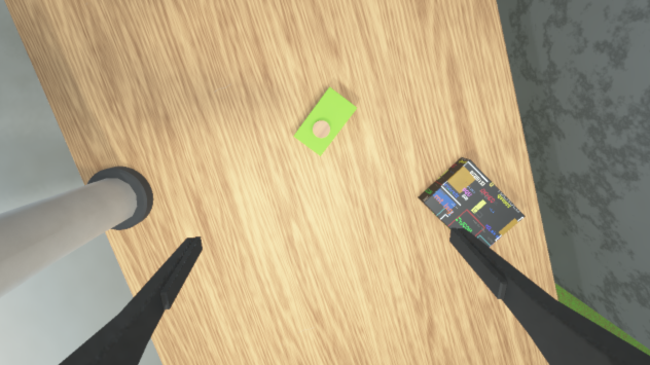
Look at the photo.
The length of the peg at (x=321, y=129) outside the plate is 0.3 inches.
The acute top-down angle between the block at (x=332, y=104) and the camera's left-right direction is 53 deg.
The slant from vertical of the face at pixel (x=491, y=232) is 90 deg.
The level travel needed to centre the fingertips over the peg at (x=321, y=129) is 1.3 inches.
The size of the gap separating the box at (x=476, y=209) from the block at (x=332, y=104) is 5.7 inches.
